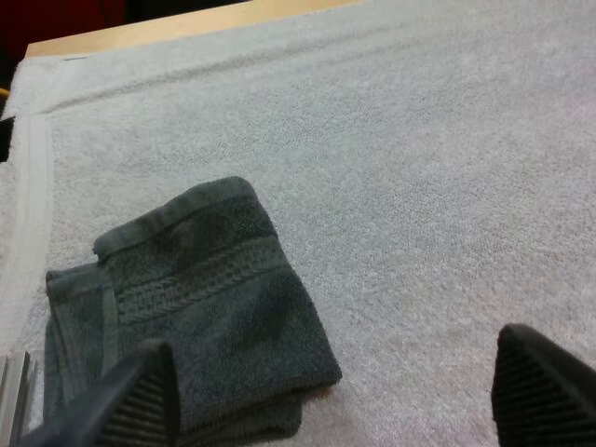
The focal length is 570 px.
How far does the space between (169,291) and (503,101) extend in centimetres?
33.2

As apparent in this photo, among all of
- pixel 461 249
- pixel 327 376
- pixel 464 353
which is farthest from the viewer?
pixel 461 249

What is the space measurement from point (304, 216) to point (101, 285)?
0.509 ft

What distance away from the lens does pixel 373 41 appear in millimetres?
587

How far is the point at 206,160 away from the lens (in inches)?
19.44

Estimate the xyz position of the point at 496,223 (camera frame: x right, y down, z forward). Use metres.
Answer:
(0.135, -0.007, 0.411)

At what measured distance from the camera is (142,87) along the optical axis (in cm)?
58.2

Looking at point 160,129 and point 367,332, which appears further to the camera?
point 160,129

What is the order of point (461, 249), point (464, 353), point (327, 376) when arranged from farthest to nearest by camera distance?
point (461, 249), point (464, 353), point (327, 376)

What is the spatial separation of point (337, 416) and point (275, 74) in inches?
14.24

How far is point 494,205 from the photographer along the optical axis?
16.65 inches

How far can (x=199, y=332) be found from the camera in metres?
0.328

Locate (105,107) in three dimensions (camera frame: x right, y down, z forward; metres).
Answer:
(-0.202, -0.125, 0.565)

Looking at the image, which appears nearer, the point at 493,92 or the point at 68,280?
the point at 68,280

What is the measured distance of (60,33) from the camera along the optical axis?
1143 millimetres

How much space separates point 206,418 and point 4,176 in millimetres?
339

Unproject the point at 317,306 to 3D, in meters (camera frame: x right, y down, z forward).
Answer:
(0.005, 0.049, 0.381)

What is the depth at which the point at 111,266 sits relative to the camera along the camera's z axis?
367mm

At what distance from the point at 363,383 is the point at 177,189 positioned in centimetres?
23.2

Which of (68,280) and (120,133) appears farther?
(120,133)

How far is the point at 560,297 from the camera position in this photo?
0.365 metres

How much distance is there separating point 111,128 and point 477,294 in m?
0.369

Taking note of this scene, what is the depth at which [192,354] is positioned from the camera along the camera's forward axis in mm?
321
